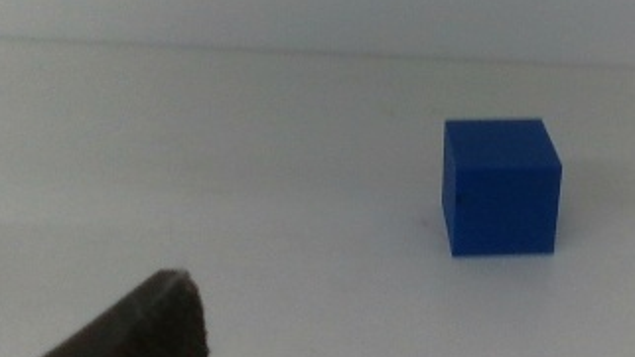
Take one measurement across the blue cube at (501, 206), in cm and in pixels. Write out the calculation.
Real span ≈ 6.6 cm
Edge pixels: (500, 121), (503, 253)
Span in the image = √((503 - 500)² + (253 - 121)²) = 132 px
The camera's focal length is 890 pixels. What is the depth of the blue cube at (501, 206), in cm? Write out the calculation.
Distance = focal length × real span / span in the image = 890 × 6.6 / 132 = 44.5 cm
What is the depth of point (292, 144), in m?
0.54
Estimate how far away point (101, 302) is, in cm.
39.5
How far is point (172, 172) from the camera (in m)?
0.51
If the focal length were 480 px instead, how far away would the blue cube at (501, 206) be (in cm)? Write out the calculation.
Distance = focal length × real span / span in the image = 480 × 6.6 / 132 = 24.0 cm
